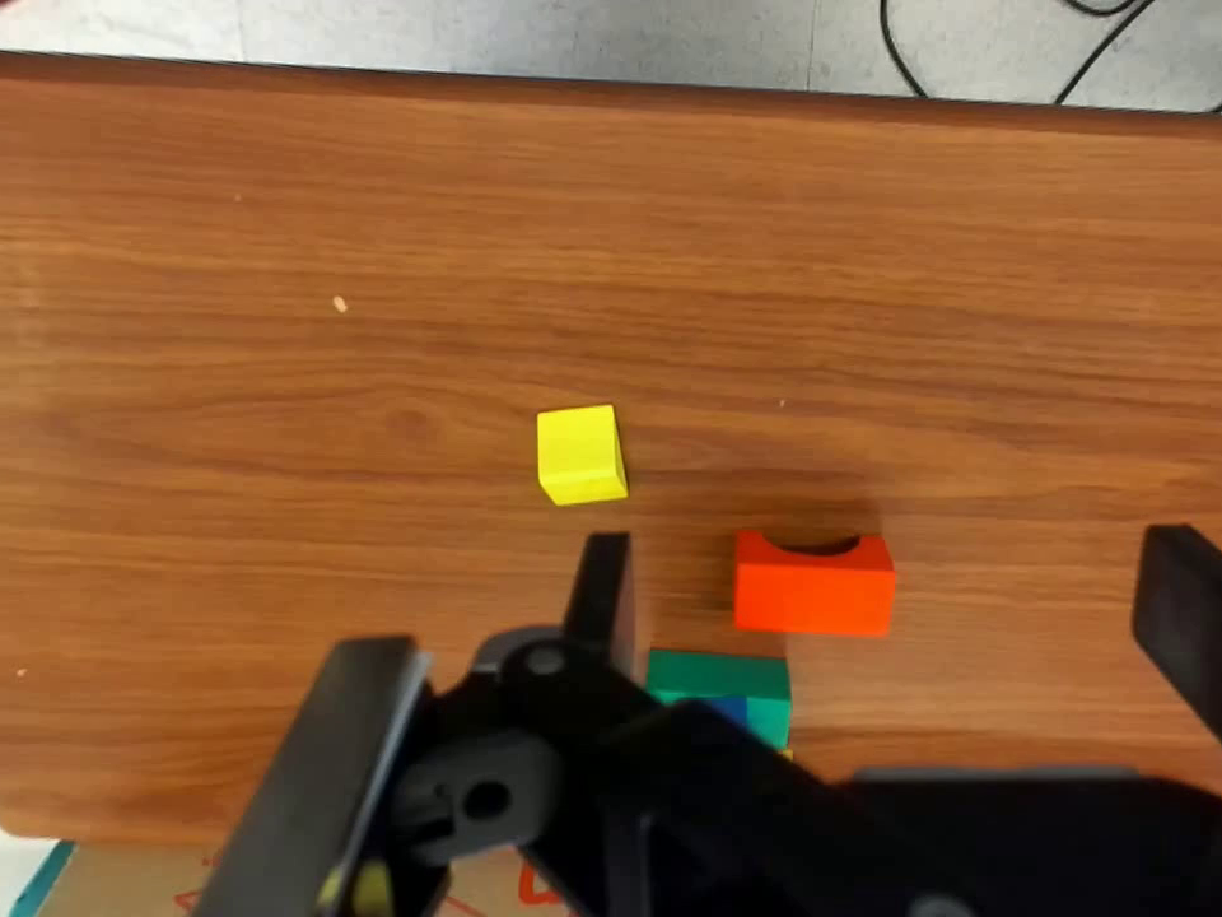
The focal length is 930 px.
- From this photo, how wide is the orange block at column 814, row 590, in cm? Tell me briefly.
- The orange block at column 814, row 590 measures 3.1 centimetres across.
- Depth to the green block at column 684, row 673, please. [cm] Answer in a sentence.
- Measured from the camera, the green block at column 684, row 673 is 38.1 centimetres away.
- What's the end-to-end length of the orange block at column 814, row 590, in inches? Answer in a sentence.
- In the real world, the longest dimension of the orange block at column 814, row 590 is about 2.3 inches.
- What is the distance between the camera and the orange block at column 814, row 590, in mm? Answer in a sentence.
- The depth of the orange block at column 814, row 590 is 345 millimetres.
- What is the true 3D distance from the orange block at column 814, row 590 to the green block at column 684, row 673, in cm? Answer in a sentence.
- The vector from the orange block at column 814, row 590 to the green block at column 684, row 673 has a length of 7.3 centimetres.
